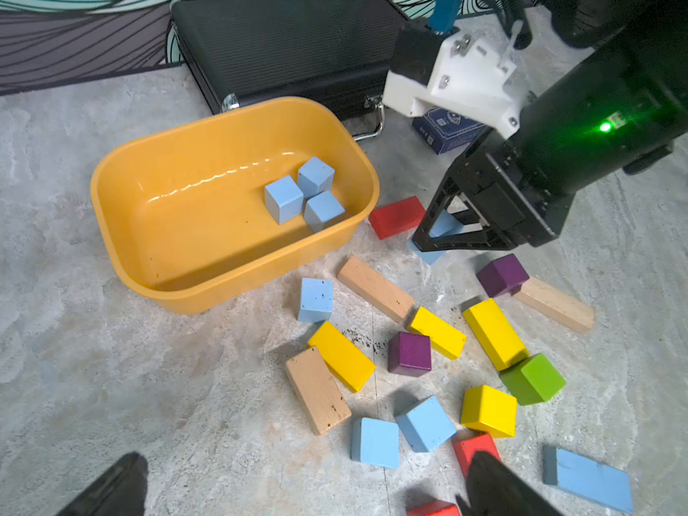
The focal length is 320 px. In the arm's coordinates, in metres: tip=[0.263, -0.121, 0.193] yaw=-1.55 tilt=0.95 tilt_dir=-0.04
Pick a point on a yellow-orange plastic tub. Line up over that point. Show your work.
Yellow-orange plastic tub: at (195, 240)
Where the gripper would land: (288, 459)
Error right in the image ≈ -0.100 m
Error up in the image ≈ 0.189 m
Image right, in the arm's axes = (cos(yaw), sin(yaw)) = (cos(-1.55), sin(-1.55)) = (0.021, -1.000)
Image up, in the arm's axes = (-sin(yaw), cos(yaw)) = (1.000, 0.021)
Move = error right × image right + error up × image up = -0.100 × (0.021, -1.000) + 0.189 × (1.000, 0.021) = (0.187, 0.104) m
Target = tip + move = (0.263, -0.121) + (0.187, 0.104) = (0.450, -0.017) m
Distance to move = √(0.187² + 0.104²) = 0.214 m
Lined up before the move (within 0.02 m)? 0.214 ≥ 0.02, so no
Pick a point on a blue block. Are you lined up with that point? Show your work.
Blue block: at (582, 476)
Where the gripper would land: (288, 459)
Error right in the image ≈ 0.241 m
Error up in the image ≈ -0.013 m
Image right, in the arm's axes = (cos(yaw), sin(yaw)) = (cos(-1.55), sin(-1.55)) = (0.021, -1.000)
Image up, in the arm's axes = (-sin(yaw), cos(yaw)) = (1.000, 0.021)
Move = error right × image right + error up × image up = 0.241 × (0.021, -1.000) + (-0.013) × (1.000, 0.021) = (-0.008, -0.241) m
Target = tip + move = (0.263, -0.121) + (-0.008, -0.241) = (0.255, -0.362) m
Distance to move = √((-0.008)² + (-0.241)²) = 0.241 m
Lined up (within 0.02 m)? 0.241 ≥ 0.02, so no
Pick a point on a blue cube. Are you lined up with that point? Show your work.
Blue cube: at (281, 193)
Where the gripper would land: (288, 459)
Error right in the image ≈ -0.012 m
Error up in the image ≈ 0.228 m
Image right, in the arm's axes = (cos(yaw), sin(yaw)) = (cos(-1.55), sin(-1.55)) = (0.021, -1.000)
Image up, in the arm's axes = (-sin(yaw), cos(yaw)) = (1.000, 0.021)
Move = error right × image right + error up × image up = -0.012 × (0.021, -1.000) + 0.228 × (1.000, 0.021) = (0.228, 0.017) m
Target = tip + move = (0.263, -0.121) + (0.228, 0.017) = (0.491, -0.104) m
Distance to move = √(0.228² + 0.017²) = 0.229 m
Lined up (within 0.02 m)? 0.229 ≥ 0.02, so no
